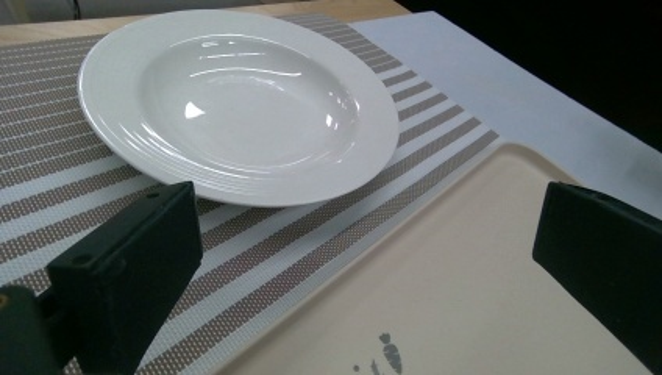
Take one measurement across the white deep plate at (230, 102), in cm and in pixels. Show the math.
Real size: about 20.1 cm
Edges: (78, 81), (396, 134)
Size in pixels = sqrt((396 - 78)^2 + (134 - 81)^2) = 322 px
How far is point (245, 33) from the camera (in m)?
0.29
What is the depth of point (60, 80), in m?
0.24
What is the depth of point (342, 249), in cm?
21.2
